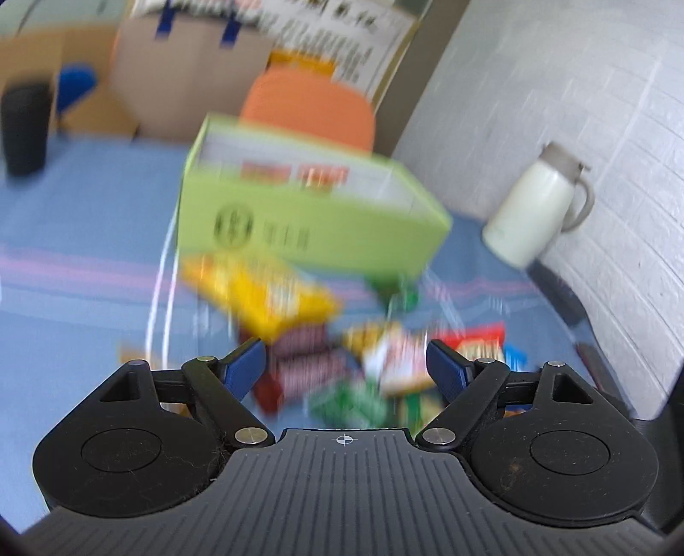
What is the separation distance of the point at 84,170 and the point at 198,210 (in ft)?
0.779

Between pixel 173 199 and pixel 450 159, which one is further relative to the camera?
pixel 450 159

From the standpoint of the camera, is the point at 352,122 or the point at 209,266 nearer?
the point at 209,266

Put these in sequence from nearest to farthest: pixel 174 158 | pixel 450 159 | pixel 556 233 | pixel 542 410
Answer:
pixel 542 410
pixel 174 158
pixel 556 233
pixel 450 159

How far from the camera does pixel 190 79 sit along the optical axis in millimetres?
633

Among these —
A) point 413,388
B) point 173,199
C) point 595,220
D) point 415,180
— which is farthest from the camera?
point 415,180

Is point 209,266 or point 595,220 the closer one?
point 209,266

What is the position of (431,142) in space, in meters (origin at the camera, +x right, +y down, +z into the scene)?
(0.287, -0.439, 1.014)

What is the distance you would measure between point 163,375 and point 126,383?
1.4 centimetres

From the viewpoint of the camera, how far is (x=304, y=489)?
0.045 meters

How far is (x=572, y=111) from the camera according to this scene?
1.788ft

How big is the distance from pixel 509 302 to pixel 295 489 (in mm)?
497

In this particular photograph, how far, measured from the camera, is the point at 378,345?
25.1 centimetres

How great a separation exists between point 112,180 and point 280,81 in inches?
19.81

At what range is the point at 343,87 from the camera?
731 mm

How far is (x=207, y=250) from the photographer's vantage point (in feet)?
0.914

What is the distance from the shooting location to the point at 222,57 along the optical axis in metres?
0.636

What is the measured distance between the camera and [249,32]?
0.623m

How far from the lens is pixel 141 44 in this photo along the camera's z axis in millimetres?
510

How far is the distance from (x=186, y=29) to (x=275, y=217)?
0.693 m

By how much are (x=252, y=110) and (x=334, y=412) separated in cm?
68.9

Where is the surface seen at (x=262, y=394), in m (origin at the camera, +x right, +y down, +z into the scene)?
(-0.058, 0.084, 0.197)

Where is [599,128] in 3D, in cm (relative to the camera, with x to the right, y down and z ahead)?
(55.3, -31.1, 48.6)
